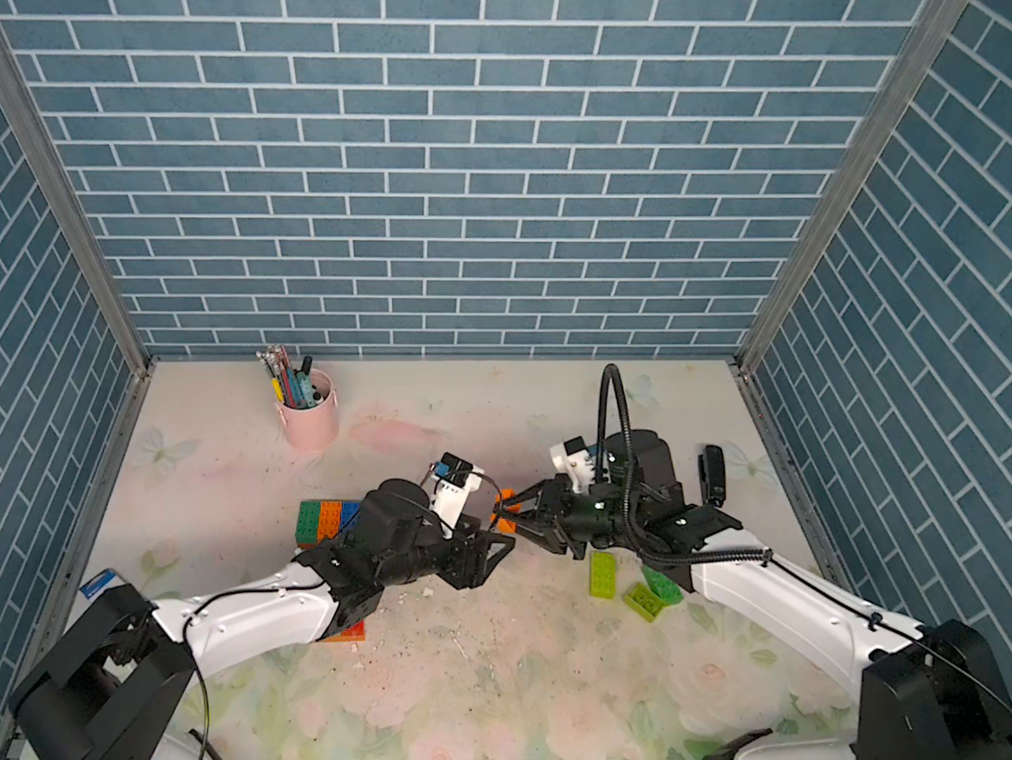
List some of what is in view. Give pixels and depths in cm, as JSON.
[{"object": "lime tilted lego brick", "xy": [640, 598], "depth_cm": 91.2}, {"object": "pink pen cup", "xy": [307, 429], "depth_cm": 105.5}]
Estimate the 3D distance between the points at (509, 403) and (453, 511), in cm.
47.1
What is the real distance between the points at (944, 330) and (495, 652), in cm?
71.5
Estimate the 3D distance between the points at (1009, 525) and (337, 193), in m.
0.96
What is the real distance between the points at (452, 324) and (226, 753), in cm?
78.7
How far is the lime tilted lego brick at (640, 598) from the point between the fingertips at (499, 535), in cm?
25.6
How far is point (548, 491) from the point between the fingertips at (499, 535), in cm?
9.6
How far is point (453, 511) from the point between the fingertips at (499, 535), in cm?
10.7
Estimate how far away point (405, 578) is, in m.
0.71
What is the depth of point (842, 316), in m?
1.01
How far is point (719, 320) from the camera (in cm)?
121.2
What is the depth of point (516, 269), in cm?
111.3
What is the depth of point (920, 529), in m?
0.85
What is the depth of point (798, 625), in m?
0.52
